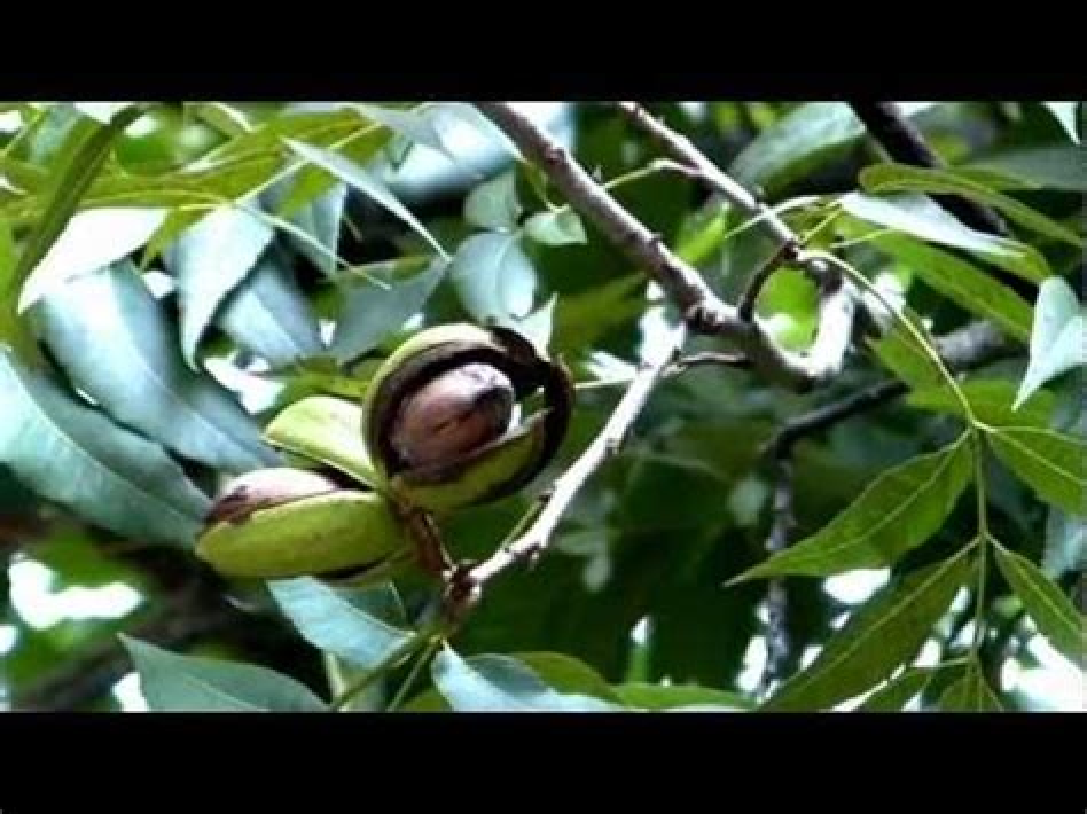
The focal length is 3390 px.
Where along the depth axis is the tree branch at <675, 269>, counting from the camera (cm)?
I'd say 81.1 cm.
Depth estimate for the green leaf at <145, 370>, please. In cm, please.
Close to 85.6 cm.
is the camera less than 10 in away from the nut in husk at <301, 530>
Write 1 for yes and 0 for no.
0
